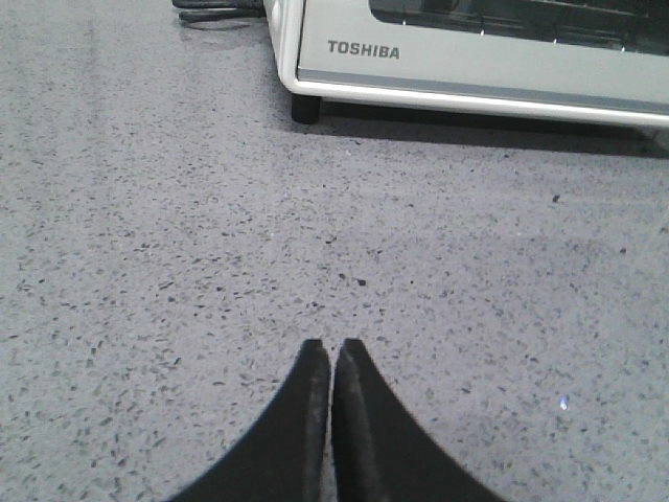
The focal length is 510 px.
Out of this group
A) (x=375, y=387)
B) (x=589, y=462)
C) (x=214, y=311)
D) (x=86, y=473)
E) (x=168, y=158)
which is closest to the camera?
(x=375, y=387)

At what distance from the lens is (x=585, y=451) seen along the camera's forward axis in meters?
0.160

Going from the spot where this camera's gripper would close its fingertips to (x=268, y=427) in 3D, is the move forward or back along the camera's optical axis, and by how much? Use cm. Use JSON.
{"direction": "back", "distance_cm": 3.9}

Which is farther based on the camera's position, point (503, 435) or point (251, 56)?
point (251, 56)

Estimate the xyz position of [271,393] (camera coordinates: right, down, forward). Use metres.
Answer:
(-0.020, 0.051, 0.161)

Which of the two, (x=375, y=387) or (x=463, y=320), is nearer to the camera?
(x=375, y=387)

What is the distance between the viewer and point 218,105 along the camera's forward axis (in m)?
0.331

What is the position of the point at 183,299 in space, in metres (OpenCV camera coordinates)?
(-0.055, 0.025, 0.188)

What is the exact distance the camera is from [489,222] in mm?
260

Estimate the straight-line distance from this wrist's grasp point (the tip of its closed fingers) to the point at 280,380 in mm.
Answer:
54

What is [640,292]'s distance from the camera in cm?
23.0

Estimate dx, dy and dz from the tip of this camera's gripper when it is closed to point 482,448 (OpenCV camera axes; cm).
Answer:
(4.5, 3.2, 4.0)

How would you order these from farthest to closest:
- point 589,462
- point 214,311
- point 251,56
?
point 251,56, point 214,311, point 589,462

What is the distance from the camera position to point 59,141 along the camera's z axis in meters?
0.266

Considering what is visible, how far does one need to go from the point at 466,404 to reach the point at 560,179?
0.191 metres

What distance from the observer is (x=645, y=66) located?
0.304 m

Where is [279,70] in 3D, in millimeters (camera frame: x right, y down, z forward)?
(-31, -90, 290)

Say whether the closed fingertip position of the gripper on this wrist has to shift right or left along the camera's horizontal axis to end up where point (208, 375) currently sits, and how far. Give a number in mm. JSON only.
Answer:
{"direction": "left", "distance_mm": 39}

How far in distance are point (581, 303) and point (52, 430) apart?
7.75 inches

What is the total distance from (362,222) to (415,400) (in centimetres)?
9.7

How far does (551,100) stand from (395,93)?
101 mm

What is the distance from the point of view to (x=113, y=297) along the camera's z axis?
184mm

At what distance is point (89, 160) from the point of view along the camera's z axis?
0.255 meters

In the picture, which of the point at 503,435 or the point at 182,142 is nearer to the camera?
the point at 503,435

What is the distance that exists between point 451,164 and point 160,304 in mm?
191

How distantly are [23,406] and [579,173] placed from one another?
30.8 centimetres

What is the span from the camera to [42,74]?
332mm
